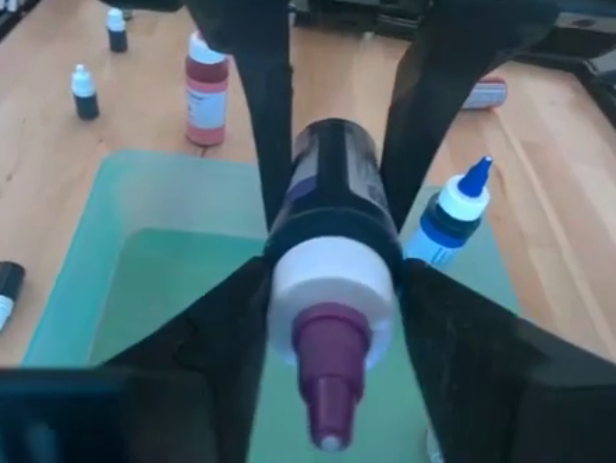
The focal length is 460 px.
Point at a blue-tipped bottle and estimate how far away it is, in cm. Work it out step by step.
Pixel: (456, 205)
Endpoints: (430, 198), (479, 223)
Size in pixels = √((479 - 430)² + (223 - 198)²) = 55 px
Physical size ≈ 3.3 cm
Depth = focal length · physical size / size in pixels = 460 · 3.3 / 55 = 27.6 cm
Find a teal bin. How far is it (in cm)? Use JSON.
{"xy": [172, 230], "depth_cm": 33.8}
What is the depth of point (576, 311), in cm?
35.4
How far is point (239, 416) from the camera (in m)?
0.073
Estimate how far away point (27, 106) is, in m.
0.403
